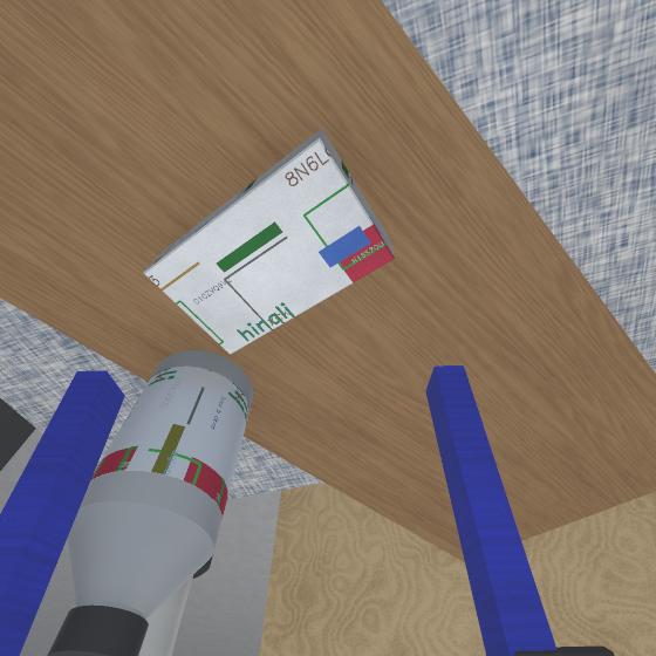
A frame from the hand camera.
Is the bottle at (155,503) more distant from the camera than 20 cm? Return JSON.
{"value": false}
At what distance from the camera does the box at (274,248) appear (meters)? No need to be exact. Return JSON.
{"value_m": 0.16}
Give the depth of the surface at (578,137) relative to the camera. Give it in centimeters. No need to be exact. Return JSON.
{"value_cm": 16}
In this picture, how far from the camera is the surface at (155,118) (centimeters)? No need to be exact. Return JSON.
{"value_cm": 16}
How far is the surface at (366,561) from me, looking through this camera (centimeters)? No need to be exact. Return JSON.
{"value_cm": 54}
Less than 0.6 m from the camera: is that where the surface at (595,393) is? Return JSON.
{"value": true}
